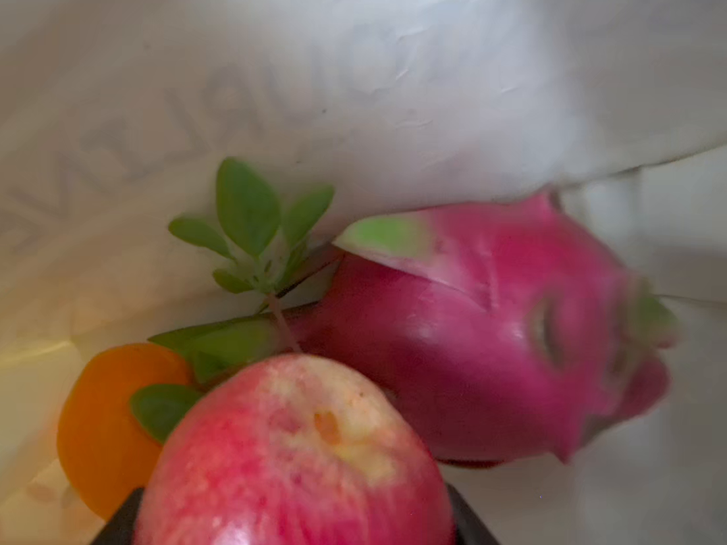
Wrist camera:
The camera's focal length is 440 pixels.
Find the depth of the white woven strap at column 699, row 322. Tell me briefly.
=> No white woven strap in view, so I can't say.
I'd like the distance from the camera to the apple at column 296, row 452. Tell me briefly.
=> About 75 mm from the camera.
